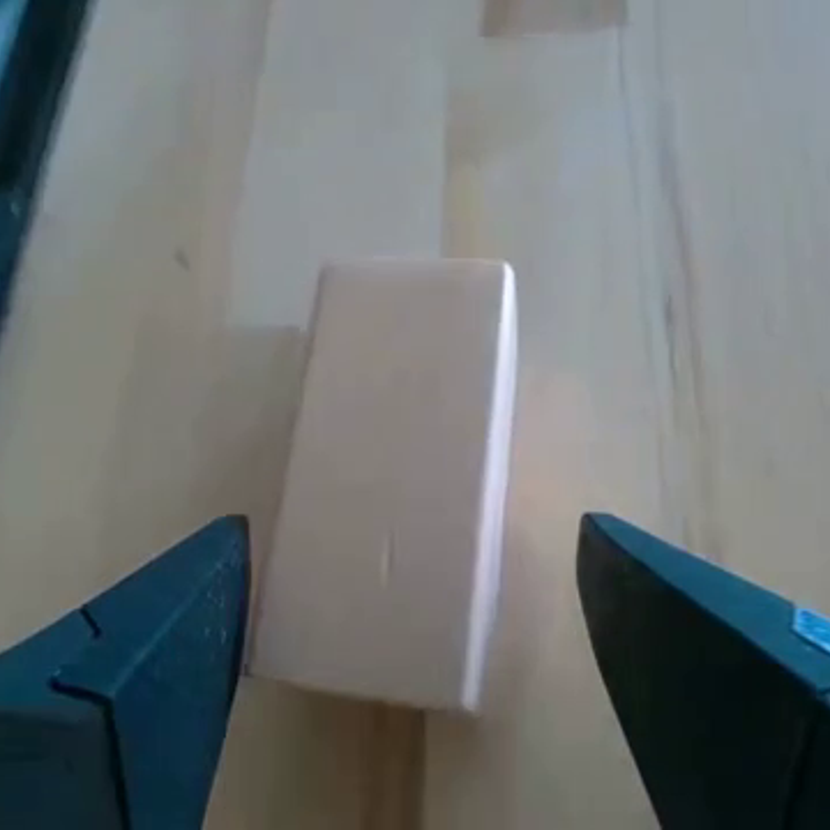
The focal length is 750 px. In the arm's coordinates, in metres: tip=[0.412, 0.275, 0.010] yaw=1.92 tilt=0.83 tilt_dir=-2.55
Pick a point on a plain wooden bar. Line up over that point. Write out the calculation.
Plain wooden bar: pixel (393, 471)
Spot straight below the gripper: (424, 544)
Gap right in the picture ≈ -0.002 m
Gap up in the picture ≈ 0.006 m
Picture right, in the arm's axes = (cos(yaw), sin(yaw)) = (cos(1.92), sin(1.92)) = (-0.342, 0.940)
Picture up, in the arm's axes = (-sin(yaw), cos(yaw)) = (-0.940, -0.342)
Move = gap right · picture right + gap up · picture up = -0.002 · (-0.342, 0.940) + 0.006 · (-0.940, -0.342) = (-0.005, -0.004) m
Goal = tip + move = (0.412, 0.275) + (-0.005, -0.004) = (0.407, 0.271) m
Length of the move = √((-0.005)² + (-0.004)²) = 0.006 m
Lined up to begin with (within 0.02 m)? 0.006 < 0.02, so yes
